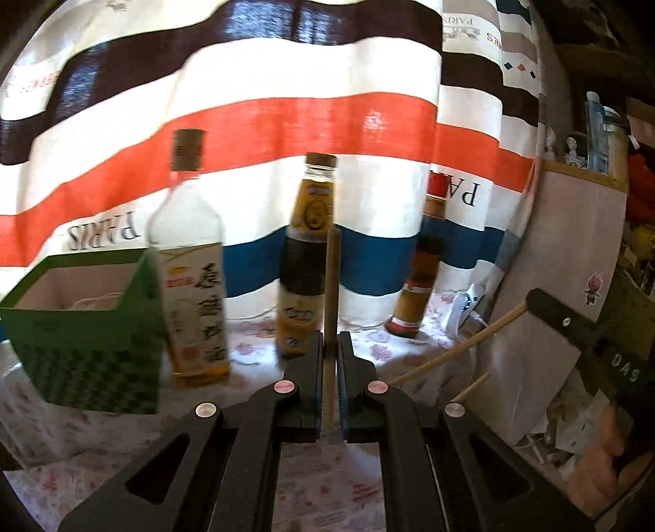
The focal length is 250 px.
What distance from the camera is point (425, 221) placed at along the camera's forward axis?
1.085ft

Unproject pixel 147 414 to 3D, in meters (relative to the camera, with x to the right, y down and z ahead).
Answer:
(-0.185, 0.146, 0.181)

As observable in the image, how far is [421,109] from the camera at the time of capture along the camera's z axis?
18.8 cm

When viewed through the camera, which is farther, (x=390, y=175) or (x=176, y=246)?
(x=390, y=175)

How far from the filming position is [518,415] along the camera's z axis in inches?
11.71

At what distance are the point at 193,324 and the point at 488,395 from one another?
1.680ft

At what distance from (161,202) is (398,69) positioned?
25.6 centimetres

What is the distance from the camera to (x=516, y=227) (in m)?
0.323

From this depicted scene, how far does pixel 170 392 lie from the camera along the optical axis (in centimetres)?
21.7

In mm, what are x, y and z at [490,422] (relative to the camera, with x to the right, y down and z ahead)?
(330, 297, 357)

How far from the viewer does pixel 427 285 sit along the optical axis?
35.5cm

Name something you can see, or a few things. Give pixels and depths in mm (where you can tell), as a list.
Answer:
- counter (74, 426)
- wooden chopstick (332, 287)
- striped curtain (287, 115): 206 mm
- pale board (569, 254)

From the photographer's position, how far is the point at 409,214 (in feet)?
0.778

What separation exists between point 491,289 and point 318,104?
40.0cm

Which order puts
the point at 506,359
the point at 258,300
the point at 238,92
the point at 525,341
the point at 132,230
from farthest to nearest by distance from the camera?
the point at 506,359 > the point at 525,341 > the point at 258,300 > the point at 132,230 > the point at 238,92

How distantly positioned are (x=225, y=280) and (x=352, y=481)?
327mm

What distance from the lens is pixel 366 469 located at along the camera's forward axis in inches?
9.67

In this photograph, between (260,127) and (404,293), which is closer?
(260,127)
